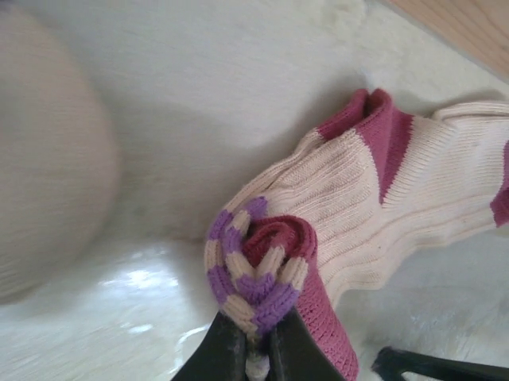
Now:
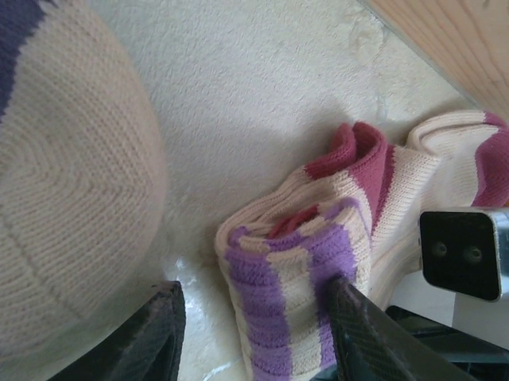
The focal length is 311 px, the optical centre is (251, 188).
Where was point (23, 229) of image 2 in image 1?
out of view
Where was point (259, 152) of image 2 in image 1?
[225, 133]
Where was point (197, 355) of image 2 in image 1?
[173, 317]
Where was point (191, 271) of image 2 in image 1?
[162, 243]
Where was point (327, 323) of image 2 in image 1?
hidden
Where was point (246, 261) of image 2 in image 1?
moved
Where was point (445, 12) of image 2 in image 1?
out of view
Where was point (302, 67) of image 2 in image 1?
[269, 47]
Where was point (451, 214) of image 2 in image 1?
moved
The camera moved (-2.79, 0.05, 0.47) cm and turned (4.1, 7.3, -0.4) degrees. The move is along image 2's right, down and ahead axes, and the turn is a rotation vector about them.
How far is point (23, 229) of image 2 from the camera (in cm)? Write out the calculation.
Match in image 1: out of view, so can't triangulate
Estimated depth ≈ 5.6 cm
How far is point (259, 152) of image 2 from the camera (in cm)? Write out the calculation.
Match in image 1: (225, 133)
Lens distortion: small
With the camera's turn undone = (225, 133) rotated by (-4.1, -7.3, 0.4) degrees = (185, 155)
Shift in x = 185 − 259 = -74 px
Pixels from centre = 185 − 251 = -66 px
Depth = (focal length × move right − pixels from centre × move ahead) ÷ shift = (311 × (-2.79) − (-66) × 0.47) ÷ (-74) = (-867.69 − (-31.02)) ÷ (-74) = -836.67 ÷ (-74) = 11.3 cm
